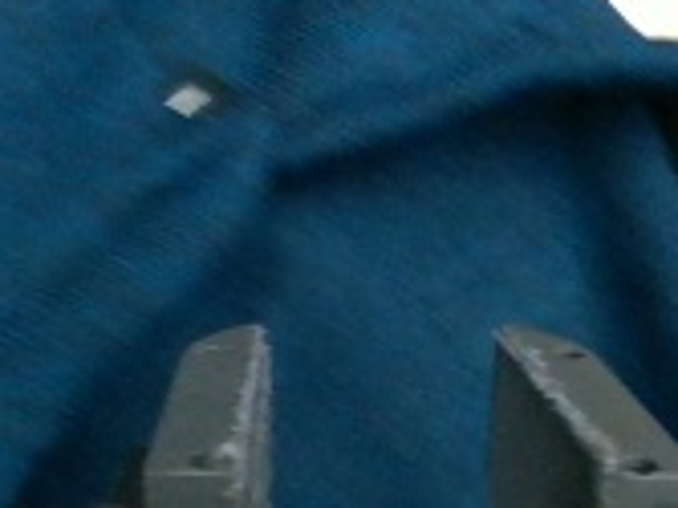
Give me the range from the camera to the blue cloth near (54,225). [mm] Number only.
172
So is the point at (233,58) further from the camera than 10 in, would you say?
nope
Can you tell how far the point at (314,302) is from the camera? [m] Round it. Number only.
0.18
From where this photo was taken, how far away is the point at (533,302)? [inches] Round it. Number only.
7
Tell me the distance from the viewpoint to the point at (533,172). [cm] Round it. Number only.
20
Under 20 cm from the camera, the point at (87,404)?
yep
